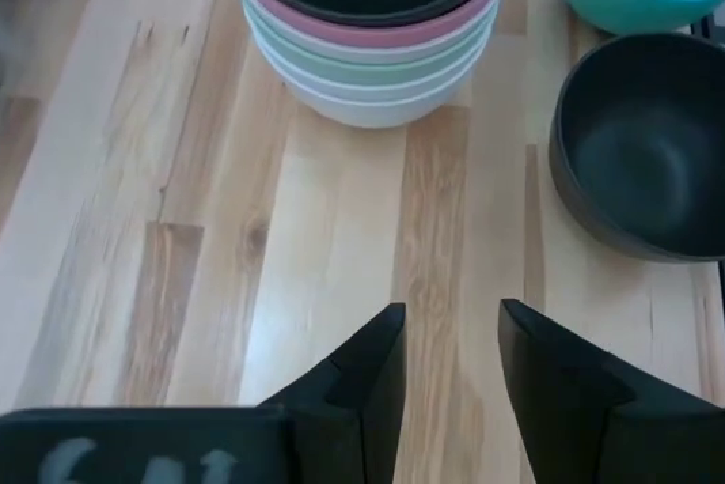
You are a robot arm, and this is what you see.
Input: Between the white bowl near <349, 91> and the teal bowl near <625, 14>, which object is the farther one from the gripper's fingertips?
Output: The teal bowl
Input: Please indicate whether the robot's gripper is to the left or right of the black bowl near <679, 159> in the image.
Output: Left
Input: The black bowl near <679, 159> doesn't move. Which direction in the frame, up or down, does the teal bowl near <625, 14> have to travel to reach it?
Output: Down
